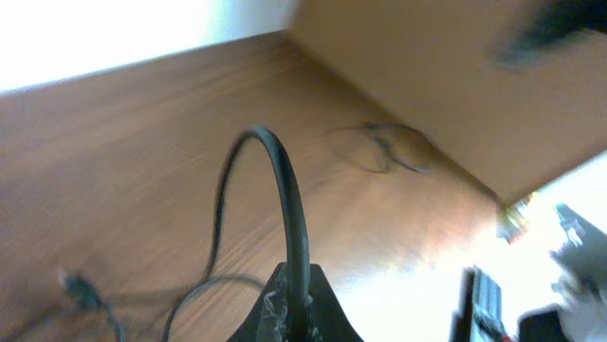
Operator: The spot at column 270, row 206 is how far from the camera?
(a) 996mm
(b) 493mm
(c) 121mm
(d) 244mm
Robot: b
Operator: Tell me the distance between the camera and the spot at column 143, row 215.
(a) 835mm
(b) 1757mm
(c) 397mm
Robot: c
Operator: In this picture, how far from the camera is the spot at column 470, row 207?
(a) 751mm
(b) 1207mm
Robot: a
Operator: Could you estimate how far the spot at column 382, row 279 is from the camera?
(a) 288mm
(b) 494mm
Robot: b
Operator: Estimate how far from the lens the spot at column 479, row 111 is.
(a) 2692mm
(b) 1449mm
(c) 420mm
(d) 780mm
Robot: d
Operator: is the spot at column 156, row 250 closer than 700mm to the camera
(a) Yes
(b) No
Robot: a
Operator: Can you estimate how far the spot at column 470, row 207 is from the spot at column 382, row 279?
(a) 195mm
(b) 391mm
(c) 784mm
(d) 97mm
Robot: b
